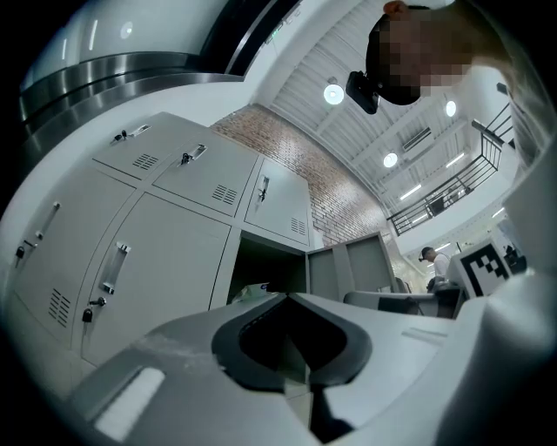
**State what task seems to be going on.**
Reaching into an open locker

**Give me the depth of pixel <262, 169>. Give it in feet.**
1.9 feet

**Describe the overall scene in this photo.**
A wide, fisheye view shows a gripper in front of a bank of grey metal lockers, one of which is open. A person with a blurred face leans in at the upper right, and a brick wall, a white ceiling with round lights and an upper-level railing are visible behind. Another person is farther back on the right.

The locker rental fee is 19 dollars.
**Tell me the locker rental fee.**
19 dollars

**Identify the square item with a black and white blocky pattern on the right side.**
It is a printed fiducial marker, similar to an ArUco tag.

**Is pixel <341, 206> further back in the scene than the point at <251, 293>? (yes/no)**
yes

